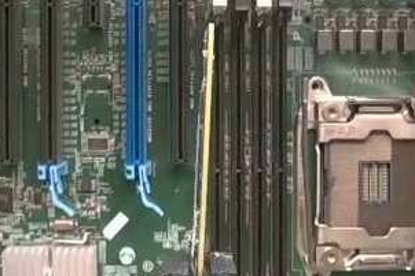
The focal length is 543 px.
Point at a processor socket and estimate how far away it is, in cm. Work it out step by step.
Position in the image: (378, 183)
Edge pixels: (373, 97), (377, 269)
Apparent span = √((377 - 373)² + (269 - 97)²) = 172 px
Real span ≈ 8.2 cm
Distance from the camera = focal length · real span / apparent span = 543 · 8.2 / 172 = 25.9 cm
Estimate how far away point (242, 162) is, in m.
0.261
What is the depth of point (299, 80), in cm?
26.4
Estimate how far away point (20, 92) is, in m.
0.259
